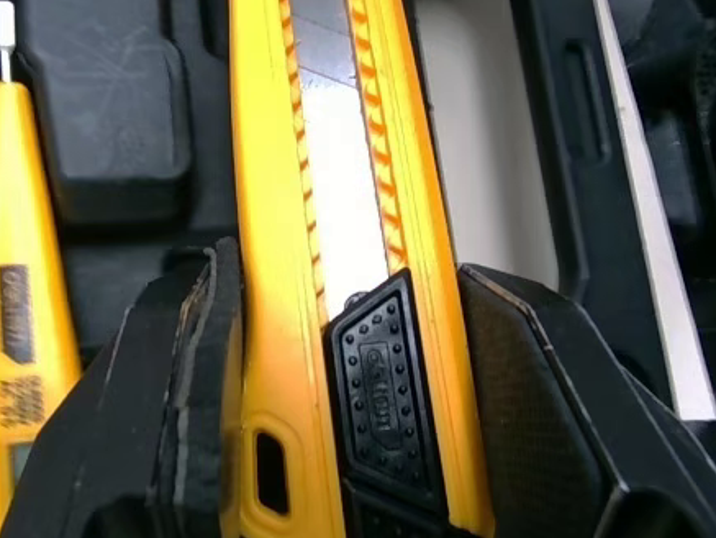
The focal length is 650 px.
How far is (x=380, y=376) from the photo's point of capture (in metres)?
0.087

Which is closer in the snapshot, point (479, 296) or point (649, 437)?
point (649, 437)

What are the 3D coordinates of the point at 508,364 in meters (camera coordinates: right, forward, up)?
(0.018, 0.079, -0.012)

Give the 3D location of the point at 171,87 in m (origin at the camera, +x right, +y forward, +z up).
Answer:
(-0.031, 0.104, 0.030)

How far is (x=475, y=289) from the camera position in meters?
0.089

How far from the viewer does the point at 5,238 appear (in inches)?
3.65

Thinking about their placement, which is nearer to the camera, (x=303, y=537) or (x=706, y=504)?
(x=706, y=504)

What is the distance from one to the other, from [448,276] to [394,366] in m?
0.015

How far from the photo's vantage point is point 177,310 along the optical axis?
7.5 cm

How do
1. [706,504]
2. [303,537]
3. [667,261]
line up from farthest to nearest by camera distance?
[667,261]
[303,537]
[706,504]

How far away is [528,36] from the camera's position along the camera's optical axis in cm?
12.6

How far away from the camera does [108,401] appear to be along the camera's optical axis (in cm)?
6.3

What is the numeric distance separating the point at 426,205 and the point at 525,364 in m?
0.029

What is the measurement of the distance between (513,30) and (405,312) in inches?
2.71

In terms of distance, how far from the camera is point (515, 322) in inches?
3.08

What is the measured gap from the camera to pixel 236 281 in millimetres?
85

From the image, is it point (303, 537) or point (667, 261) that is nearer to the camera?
point (303, 537)

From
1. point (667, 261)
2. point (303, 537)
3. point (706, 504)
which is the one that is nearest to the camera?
point (706, 504)

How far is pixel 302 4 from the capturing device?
0.350 feet

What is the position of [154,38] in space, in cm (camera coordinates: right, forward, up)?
(-3.4, 10.5, 3.9)

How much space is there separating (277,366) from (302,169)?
0.098 ft

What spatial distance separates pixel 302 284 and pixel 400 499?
0.032 m
